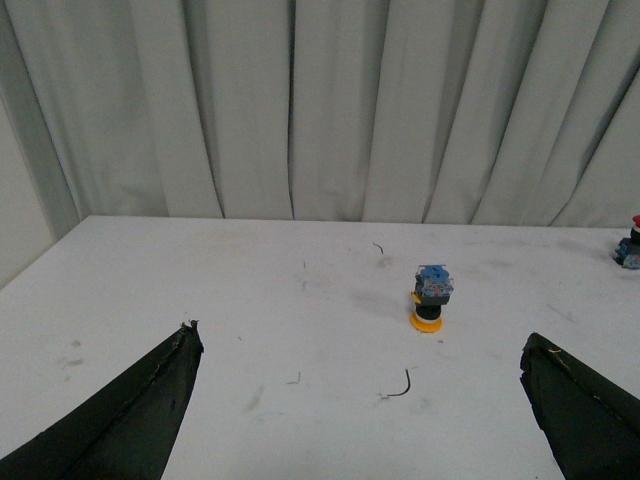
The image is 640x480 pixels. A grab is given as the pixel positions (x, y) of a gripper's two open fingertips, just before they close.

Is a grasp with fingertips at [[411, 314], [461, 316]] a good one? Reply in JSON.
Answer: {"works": false, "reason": "misses"}

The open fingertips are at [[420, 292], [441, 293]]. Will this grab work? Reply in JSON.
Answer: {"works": false, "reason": "too_narrow"}

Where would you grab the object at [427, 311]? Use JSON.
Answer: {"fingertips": [[406, 282], [452, 310]]}

